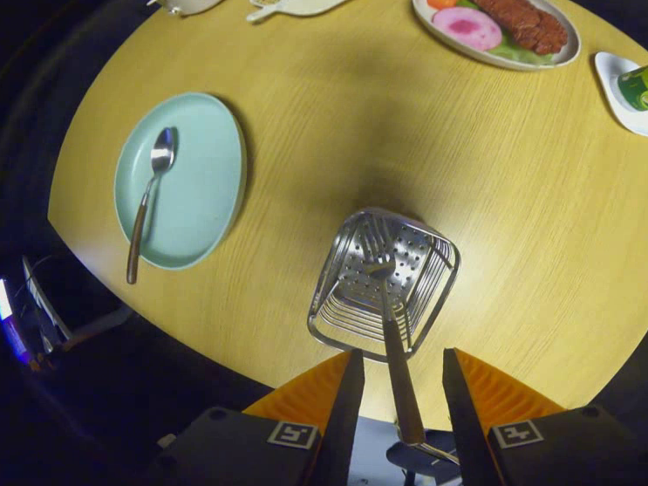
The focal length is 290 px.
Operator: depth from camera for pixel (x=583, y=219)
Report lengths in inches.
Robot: 7.9in
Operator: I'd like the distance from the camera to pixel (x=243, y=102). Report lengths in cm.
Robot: 27.3cm
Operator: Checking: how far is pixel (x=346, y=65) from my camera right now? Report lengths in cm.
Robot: 24.2cm
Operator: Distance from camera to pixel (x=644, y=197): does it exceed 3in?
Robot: Yes
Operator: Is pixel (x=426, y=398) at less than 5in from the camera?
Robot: No
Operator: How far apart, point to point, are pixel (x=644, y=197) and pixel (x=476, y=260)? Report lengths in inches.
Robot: 9.5in
